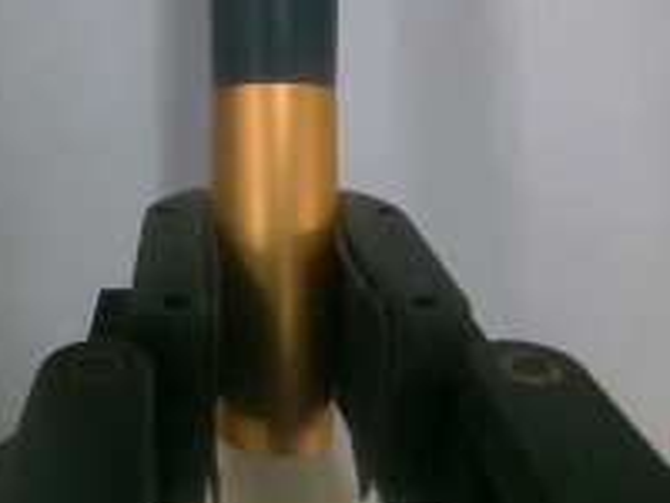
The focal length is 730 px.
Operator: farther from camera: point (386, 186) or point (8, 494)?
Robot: point (386, 186)
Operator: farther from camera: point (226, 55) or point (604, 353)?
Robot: point (604, 353)
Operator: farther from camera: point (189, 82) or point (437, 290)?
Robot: point (189, 82)
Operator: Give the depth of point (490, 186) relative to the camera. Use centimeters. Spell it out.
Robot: sixteen centimetres
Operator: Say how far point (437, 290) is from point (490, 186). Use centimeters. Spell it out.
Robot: nine centimetres
